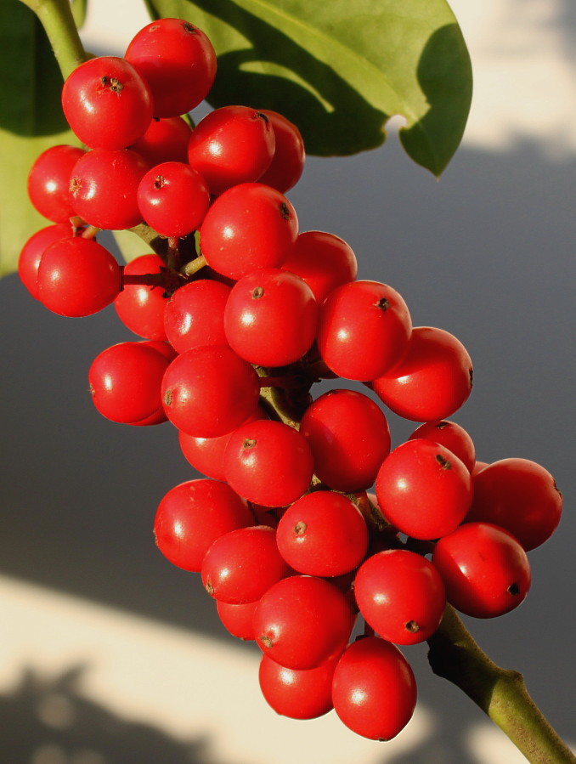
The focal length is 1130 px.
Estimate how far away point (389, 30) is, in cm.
12.9
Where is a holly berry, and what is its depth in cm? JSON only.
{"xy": [374, 689], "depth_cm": 9.6}
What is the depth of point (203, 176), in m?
0.107
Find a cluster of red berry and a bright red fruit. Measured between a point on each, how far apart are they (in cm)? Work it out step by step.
Cluster of red berry: at (259, 391), depth ~ 10.3 cm
Bright red fruit: at (302, 622), depth ~ 9.6 cm
Difference in the image plane ~ 2.0 cm
Depth difference = 10.3 - 9.6 = 0.7 cm
Distance = sqrt(difference in the image plane**2 + depth difference**2) = sqrt(2.0**2 + 0.7**2) = 2.1 cm
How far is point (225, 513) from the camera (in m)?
0.106
